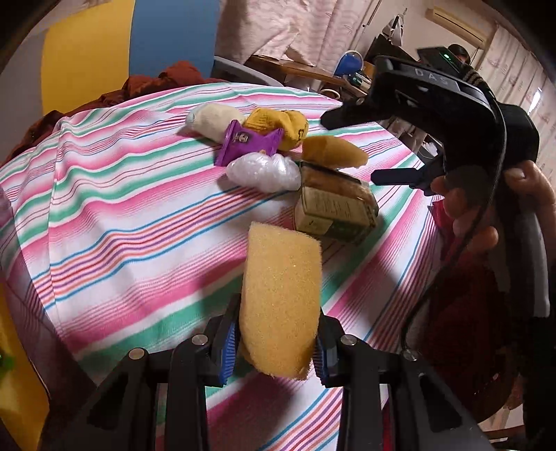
If I'm looking through this camera, how far away is the spot at (400,147)? Tell me briefly.
Roughly 47.2 cm from the viewpoint.

Which would the camera see as farther away: the spot at (179,237) or the spot at (156,340)? Answer in a sentence.
My answer is the spot at (179,237).

What distance separates the spot at (248,109) from the camera? Answer in a sentence.
That's 31.7 cm.

Between the spot at (156,340) and the spot at (290,350), how far is it? Tell me briefly.
Looks like 7.9 cm.

